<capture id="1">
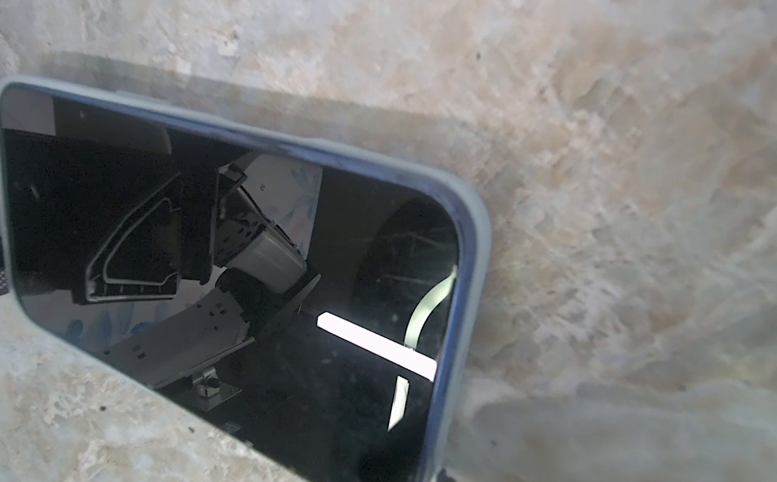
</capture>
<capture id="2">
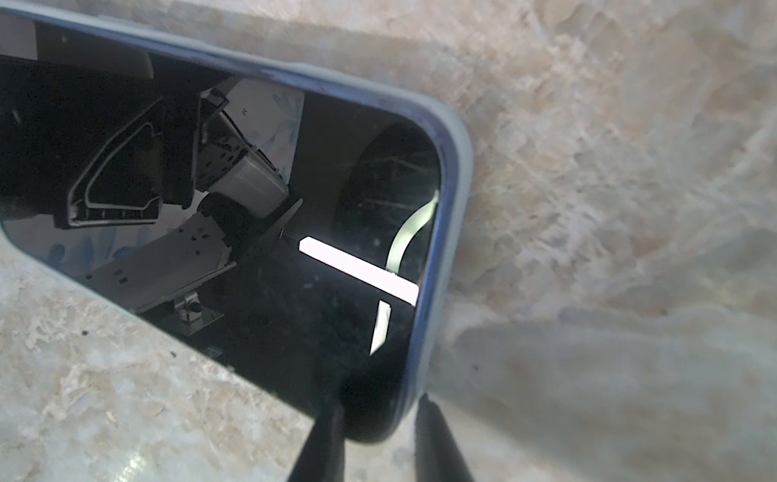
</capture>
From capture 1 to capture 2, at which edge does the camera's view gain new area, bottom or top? Bottom.
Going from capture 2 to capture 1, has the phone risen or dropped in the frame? Dropped.
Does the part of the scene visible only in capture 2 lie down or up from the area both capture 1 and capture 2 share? Down.
